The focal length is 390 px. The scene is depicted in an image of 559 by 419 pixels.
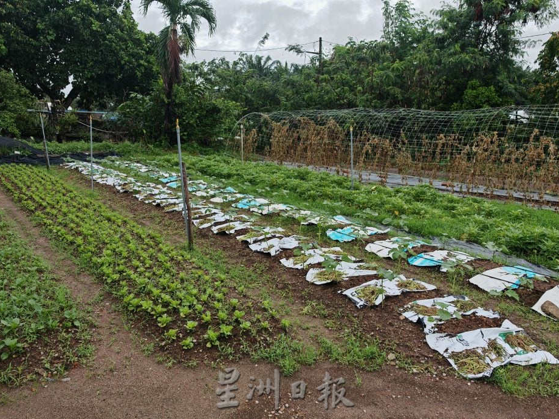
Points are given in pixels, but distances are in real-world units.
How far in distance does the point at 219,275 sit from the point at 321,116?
8.94 m

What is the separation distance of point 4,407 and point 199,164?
8438mm

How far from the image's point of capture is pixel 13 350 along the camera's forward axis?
2.75 meters

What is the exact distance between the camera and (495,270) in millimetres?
3908

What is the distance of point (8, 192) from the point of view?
7663 mm

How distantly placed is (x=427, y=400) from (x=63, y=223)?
17.1ft

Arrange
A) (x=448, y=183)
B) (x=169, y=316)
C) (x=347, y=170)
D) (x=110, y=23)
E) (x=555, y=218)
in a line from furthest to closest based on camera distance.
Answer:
(x=110, y=23)
(x=347, y=170)
(x=448, y=183)
(x=555, y=218)
(x=169, y=316)

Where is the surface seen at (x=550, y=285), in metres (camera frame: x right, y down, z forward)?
(2.53, 0.71, 3.61)

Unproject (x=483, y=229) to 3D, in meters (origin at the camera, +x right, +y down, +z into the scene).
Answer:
(2.82, 0.27, 5.32)

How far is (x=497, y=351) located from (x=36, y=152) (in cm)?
1339

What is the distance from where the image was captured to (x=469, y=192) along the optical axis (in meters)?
8.47

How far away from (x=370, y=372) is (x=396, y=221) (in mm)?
3266

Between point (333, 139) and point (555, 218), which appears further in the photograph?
point (333, 139)

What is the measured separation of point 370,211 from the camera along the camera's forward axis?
589cm

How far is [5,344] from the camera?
2745 mm

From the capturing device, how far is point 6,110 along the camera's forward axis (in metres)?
14.0

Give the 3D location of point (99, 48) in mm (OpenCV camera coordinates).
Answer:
(-7635, -6835, 16373)

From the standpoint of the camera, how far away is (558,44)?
11.0 meters

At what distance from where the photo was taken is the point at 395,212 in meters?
6.04

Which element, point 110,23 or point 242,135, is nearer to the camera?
point 242,135

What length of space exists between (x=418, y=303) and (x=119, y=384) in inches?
95.5

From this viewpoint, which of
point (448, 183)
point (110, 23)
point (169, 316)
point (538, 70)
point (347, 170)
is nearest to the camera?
point (169, 316)

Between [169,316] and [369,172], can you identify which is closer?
[169,316]
